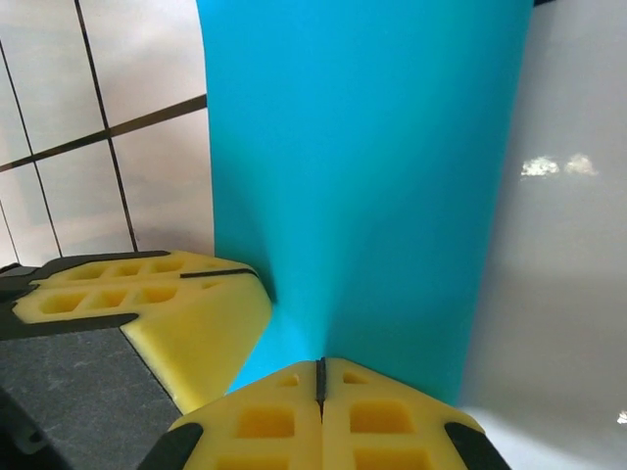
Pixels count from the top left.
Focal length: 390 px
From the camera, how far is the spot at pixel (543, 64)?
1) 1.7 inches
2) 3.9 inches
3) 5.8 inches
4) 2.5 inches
4
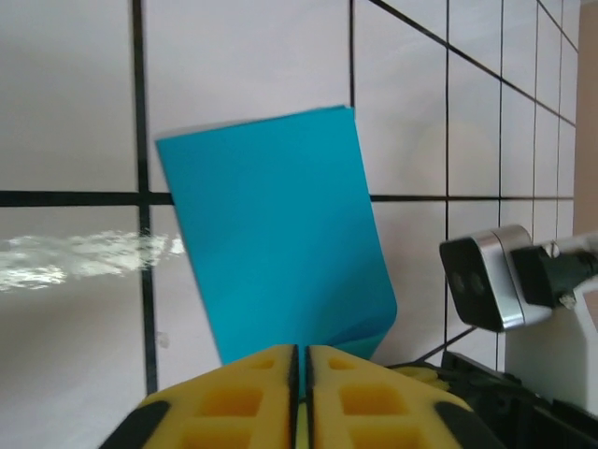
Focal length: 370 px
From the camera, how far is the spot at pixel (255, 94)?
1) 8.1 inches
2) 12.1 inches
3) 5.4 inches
3
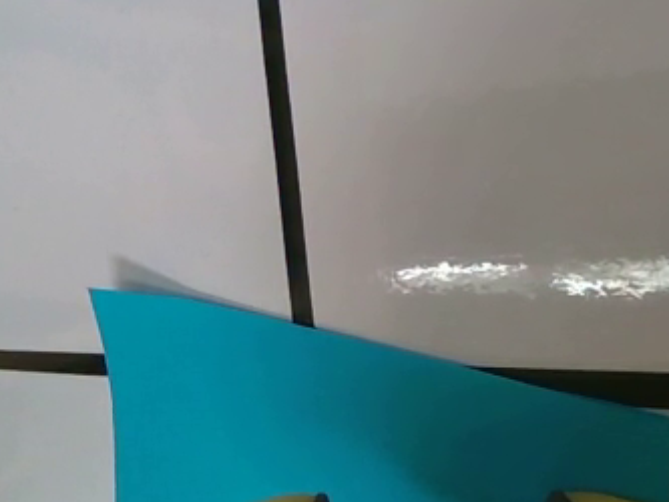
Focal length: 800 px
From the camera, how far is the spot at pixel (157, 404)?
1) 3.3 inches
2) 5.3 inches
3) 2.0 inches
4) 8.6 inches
2
